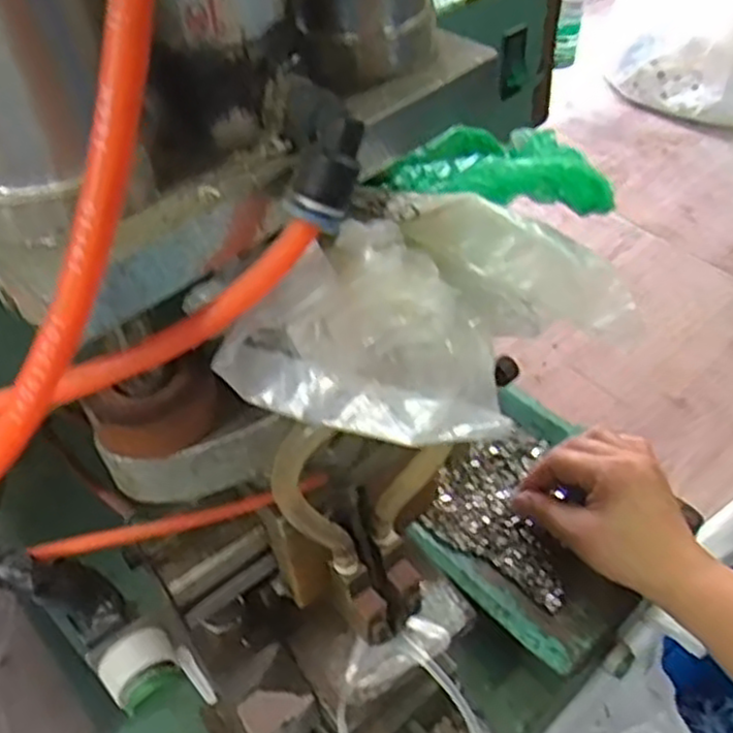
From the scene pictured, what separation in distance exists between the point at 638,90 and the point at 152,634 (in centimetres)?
93.6

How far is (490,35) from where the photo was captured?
0.311 metres

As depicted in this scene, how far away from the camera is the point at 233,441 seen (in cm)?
21.9

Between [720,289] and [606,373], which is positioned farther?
[720,289]

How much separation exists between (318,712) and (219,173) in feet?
0.821

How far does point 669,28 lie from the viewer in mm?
944

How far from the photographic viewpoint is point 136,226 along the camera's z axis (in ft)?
0.507

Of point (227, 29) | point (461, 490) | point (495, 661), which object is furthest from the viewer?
point (461, 490)

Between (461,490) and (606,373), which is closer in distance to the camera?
(461,490)

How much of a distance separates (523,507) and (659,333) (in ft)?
0.976

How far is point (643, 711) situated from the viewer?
812mm

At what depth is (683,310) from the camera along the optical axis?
0.738 meters

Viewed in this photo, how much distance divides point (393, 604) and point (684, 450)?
1.320 feet

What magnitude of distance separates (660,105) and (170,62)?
94.0cm

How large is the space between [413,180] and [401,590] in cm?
16.4

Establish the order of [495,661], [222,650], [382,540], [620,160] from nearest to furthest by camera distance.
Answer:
1. [382,540]
2. [222,650]
3. [495,661]
4. [620,160]

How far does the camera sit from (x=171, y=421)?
0.207 meters

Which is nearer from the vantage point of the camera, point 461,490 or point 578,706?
point 461,490

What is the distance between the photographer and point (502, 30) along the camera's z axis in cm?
31.4

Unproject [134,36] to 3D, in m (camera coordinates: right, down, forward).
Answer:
(-0.033, -0.047, 0.108)

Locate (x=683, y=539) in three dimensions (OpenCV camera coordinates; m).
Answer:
(0.184, 0.100, 0.442)

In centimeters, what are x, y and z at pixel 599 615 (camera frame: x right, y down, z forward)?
(14.0, 14.9, 46.2)

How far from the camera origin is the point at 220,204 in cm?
15.9
